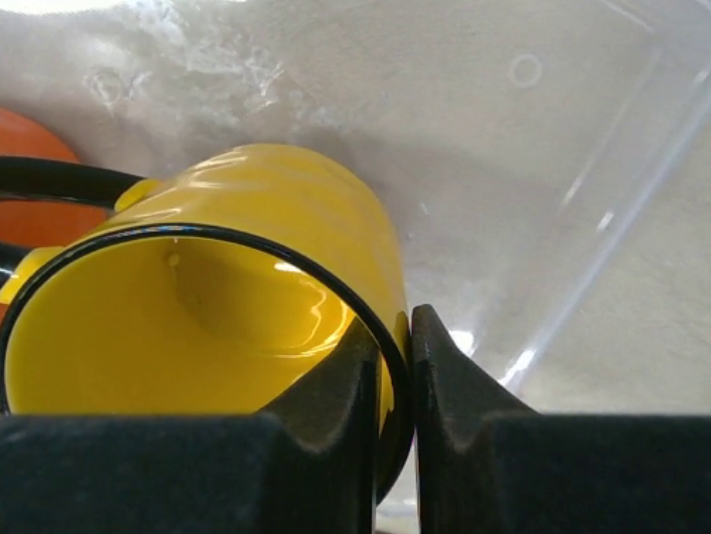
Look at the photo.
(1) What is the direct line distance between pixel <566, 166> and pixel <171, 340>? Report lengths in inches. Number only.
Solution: 6.0
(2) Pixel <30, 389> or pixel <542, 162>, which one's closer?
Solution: pixel <30, 389>
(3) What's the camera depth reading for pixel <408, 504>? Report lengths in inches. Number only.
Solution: 10.9
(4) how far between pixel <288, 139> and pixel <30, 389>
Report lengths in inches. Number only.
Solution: 4.8
